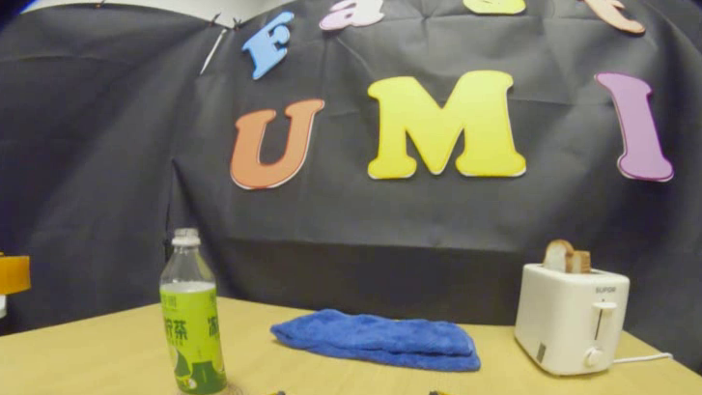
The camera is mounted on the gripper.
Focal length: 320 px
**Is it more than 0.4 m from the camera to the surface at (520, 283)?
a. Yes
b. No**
a.

